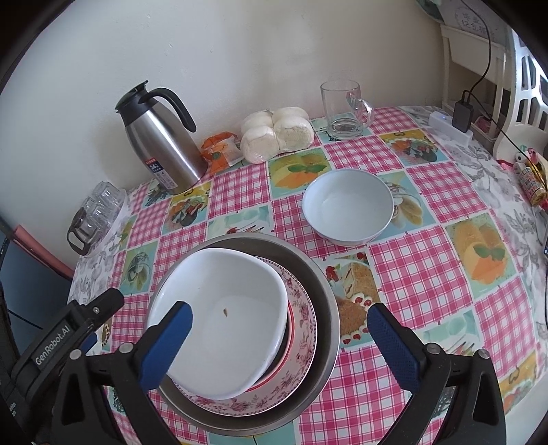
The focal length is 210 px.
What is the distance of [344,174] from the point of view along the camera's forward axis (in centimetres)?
27.0

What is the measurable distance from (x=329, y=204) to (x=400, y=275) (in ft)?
0.44

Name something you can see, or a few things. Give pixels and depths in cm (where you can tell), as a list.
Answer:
- glass mug (343, 110)
- steel basin (325, 308): 18.7 cm
- orange packet (219, 151): 41.9 cm
- floral plate (305, 318): 19.8 cm
- white bowl (223, 308): 19.8 cm

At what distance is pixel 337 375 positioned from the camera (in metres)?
0.19

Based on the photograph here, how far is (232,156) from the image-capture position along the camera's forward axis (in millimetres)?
421

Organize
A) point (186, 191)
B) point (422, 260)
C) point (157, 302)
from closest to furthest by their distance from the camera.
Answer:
point (157, 302), point (422, 260), point (186, 191)

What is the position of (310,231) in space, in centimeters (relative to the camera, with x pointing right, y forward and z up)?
(4.7, 30.0, 1.4)

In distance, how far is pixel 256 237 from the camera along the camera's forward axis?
25.5 cm

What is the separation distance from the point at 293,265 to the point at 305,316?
5.7cm

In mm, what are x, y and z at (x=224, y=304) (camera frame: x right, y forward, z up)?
(-53, 199, -63)

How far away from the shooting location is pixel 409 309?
0.668ft

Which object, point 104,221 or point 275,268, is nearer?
point 275,268

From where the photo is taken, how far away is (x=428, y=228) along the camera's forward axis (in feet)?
0.80

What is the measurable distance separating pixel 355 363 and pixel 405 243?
166mm

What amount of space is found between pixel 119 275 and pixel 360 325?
1.615ft

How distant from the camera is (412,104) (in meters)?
0.44

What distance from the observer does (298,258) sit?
22.5cm

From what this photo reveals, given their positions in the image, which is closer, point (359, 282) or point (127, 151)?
point (359, 282)
